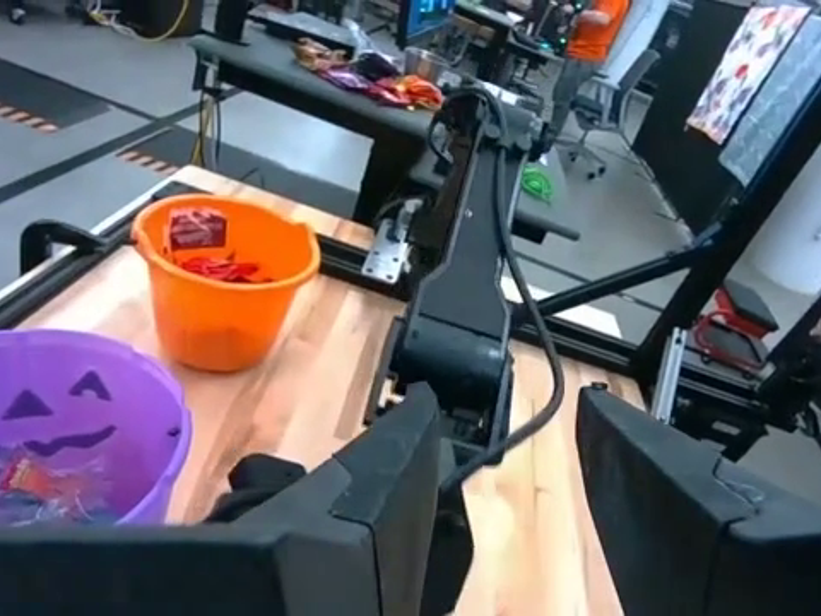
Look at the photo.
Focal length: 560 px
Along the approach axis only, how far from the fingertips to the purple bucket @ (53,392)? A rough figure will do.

25 centimeters

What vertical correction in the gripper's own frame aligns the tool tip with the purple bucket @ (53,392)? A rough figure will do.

Down: 13 centimeters

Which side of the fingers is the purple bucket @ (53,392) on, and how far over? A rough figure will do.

Left: 30 centimeters

